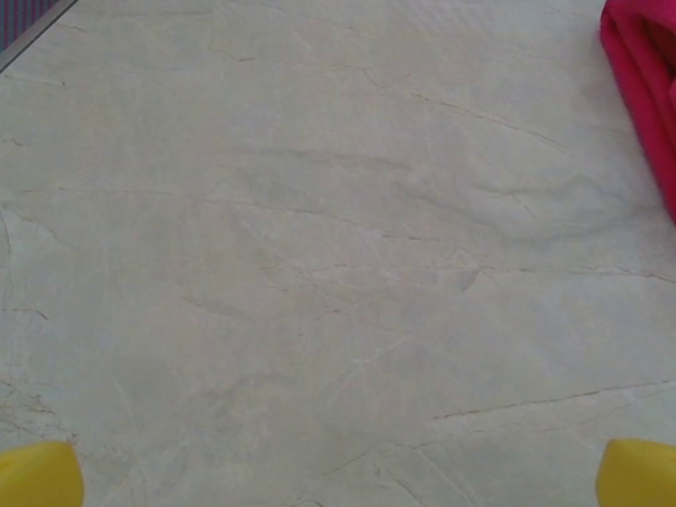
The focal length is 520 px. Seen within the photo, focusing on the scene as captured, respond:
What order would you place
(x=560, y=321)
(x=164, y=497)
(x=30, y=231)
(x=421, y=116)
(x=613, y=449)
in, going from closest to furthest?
(x=613, y=449), (x=164, y=497), (x=560, y=321), (x=30, y=231), (x=421, y=116)

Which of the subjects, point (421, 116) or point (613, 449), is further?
point (421, 116)

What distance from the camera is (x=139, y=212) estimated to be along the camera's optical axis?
20.8 cm

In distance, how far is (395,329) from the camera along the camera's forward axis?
16.8cm

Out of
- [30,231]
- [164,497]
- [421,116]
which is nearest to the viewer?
[164,497]

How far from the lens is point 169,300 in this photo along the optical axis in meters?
0.179

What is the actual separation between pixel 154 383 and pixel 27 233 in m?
0.093

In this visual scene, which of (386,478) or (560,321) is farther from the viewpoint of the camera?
(560,321)

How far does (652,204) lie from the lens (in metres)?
0.198

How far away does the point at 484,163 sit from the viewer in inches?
8.55

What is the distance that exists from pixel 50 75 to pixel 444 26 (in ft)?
0.707

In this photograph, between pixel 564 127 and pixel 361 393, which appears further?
pixel 564 127

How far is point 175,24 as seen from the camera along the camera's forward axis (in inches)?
12.07

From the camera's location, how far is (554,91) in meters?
0.248

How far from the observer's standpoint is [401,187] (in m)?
0.211

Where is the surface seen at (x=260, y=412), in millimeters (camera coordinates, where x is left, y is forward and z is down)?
(23, 151, 47)

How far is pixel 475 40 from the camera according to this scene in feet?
0.921

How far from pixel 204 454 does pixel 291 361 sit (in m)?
0.037

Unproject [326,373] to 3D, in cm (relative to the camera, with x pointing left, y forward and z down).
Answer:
(0.4, 15.9, 3.7)

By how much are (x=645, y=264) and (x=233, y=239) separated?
0.148 meters

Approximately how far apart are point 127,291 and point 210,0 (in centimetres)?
22.2

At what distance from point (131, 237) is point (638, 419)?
18.2cm

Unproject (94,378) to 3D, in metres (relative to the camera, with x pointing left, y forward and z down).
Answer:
(0.077, 0.161, 0.040)
